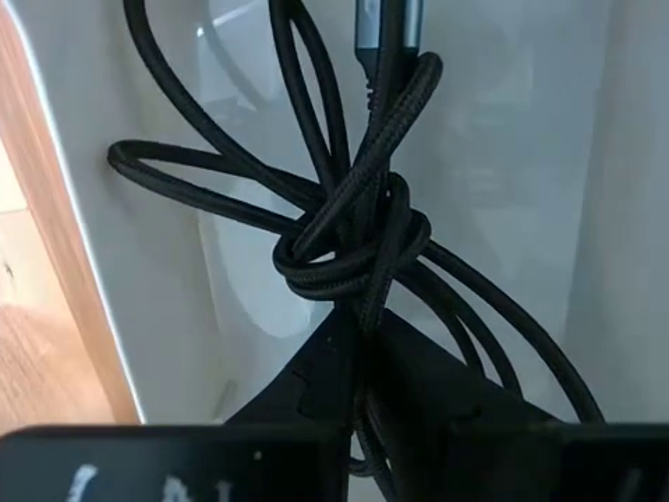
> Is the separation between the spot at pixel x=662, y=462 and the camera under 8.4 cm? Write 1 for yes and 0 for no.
1
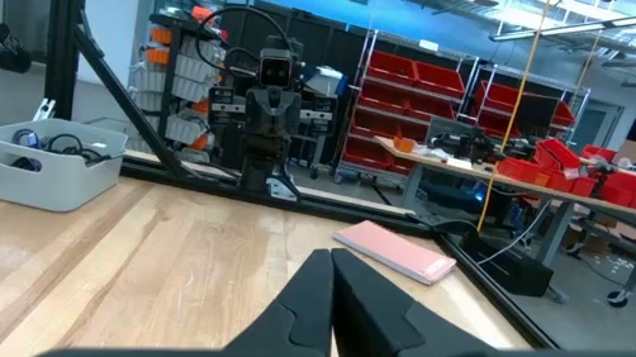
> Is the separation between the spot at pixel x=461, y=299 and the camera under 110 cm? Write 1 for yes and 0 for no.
1
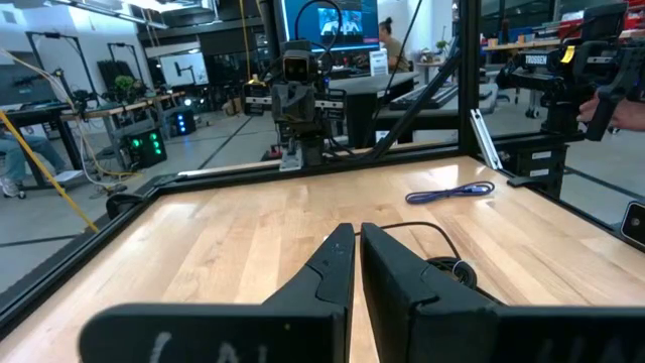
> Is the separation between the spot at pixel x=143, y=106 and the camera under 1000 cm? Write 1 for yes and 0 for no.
1
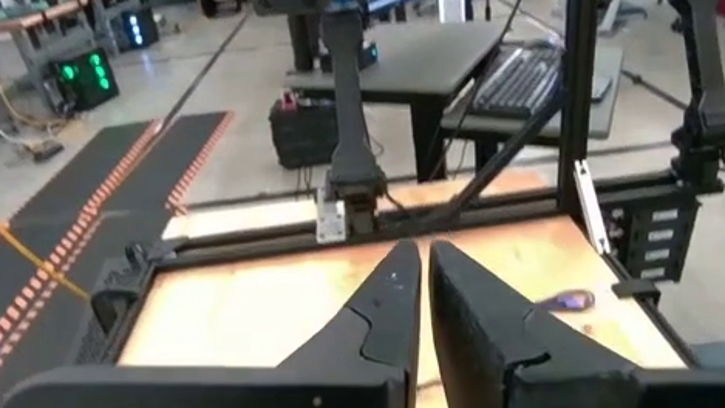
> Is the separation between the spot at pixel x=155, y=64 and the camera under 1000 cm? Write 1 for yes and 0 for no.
1
